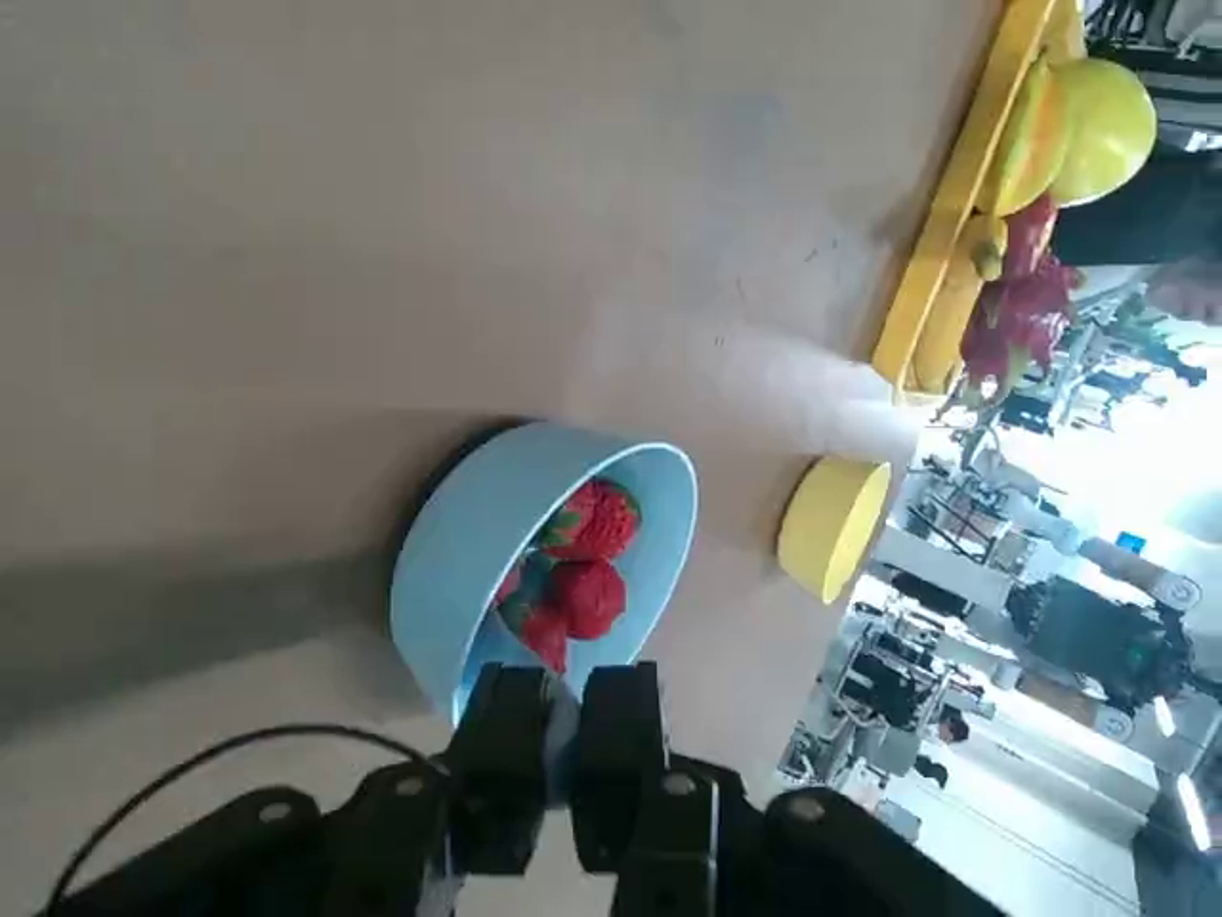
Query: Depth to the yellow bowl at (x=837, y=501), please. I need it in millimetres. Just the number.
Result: 527
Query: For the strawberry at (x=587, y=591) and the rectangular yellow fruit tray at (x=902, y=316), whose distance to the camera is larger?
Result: rectangular yellow fruit tray
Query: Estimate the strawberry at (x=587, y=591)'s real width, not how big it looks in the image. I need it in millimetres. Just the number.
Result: 29
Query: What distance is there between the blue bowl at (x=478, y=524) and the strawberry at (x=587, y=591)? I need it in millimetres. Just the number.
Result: 70
